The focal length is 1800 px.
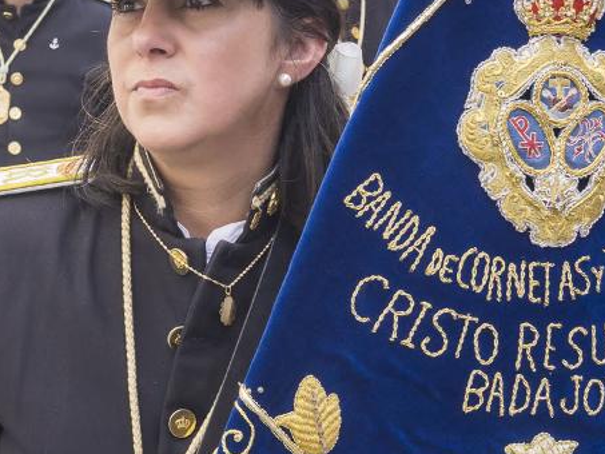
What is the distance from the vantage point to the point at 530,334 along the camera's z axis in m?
2.29

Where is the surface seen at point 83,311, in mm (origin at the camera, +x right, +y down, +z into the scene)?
(-315, 122, 2587)

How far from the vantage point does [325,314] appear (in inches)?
88.7

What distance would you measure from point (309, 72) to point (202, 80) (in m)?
0.25

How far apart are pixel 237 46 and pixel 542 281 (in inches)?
21.8

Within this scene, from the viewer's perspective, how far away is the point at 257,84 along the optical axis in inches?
100

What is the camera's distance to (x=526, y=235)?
2.29 metres

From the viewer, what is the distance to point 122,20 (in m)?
2.54

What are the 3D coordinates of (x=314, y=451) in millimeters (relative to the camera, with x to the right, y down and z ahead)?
(14, 277, 2249)

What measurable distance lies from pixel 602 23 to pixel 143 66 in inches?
24.4

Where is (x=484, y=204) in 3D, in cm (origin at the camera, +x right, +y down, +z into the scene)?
(23, -3, 227)

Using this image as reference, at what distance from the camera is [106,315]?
259cm

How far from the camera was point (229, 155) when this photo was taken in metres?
2.62

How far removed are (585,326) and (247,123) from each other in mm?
595

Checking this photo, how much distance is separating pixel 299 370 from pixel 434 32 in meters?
0.45

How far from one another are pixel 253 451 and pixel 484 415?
11.6 inches

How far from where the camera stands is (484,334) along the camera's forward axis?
2.28 metres

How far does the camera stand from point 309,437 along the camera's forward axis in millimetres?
2243
